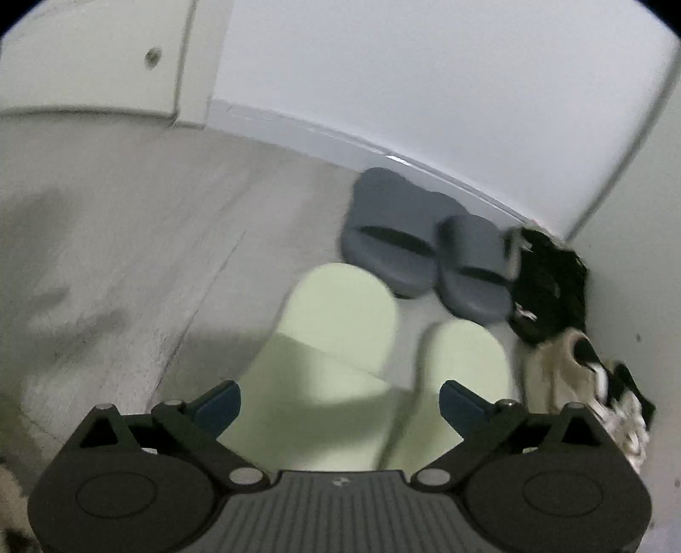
What's the camera's distance to the spot at column 207, row 87?
a. 11 inches
b. 18 inches
=> b
Measure the straight-line distance from the spot at column 498, row 66 to the spot at column 610, row 379.
a. 40 inches
b. 21 inches
=> b
Estimate how far from the lens the spot at column 610, row 379 is.
a. 10 inches
b. 6 inches
=> a
